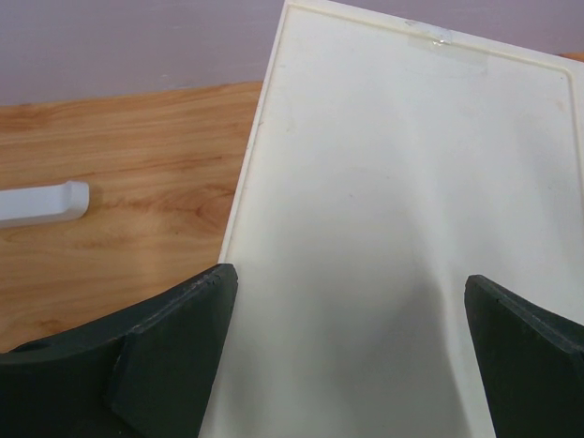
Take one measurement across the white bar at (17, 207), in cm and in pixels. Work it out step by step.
Physical size ≈ 3.5 cm
Edges: (15, 188), (19, 226)
Apparent size = √((19 - 15)² + (226 - 188)²) = 38 px
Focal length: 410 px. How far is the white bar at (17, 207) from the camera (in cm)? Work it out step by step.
Depth = focal length · physical size / apparent size = 410 · 3.5 / 38 = 37.8 cm
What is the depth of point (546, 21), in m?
0.51
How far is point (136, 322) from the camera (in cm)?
9.0
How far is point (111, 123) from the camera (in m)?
0.42
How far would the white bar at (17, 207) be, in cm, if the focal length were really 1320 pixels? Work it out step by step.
Depth = focal length · physical size / apparent size = 1320 · 3.5 / 38 = 121.6 cm
